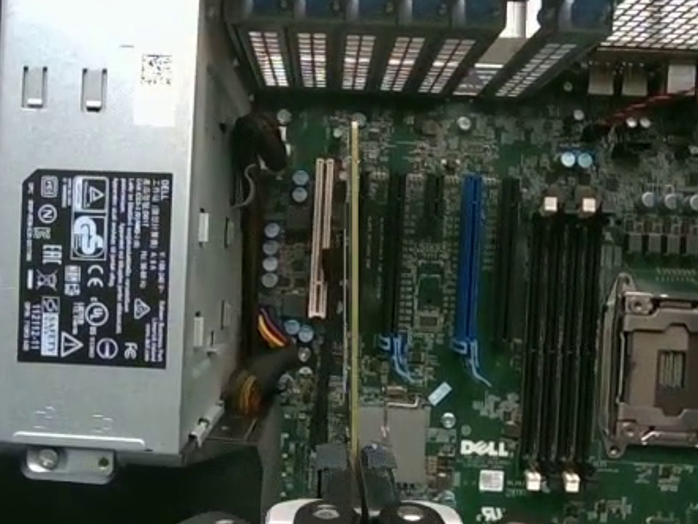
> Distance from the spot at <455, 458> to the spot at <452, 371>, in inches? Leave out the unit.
1.9
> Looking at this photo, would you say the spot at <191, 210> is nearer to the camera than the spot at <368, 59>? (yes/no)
yes
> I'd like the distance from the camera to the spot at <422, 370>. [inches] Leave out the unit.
13.7
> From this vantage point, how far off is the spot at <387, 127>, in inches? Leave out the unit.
13.6
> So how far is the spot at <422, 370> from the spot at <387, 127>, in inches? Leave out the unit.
5.4
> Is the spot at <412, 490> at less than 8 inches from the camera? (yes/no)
no
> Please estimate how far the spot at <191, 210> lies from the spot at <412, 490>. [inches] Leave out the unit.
8.7
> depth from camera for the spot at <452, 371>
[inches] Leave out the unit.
13.7
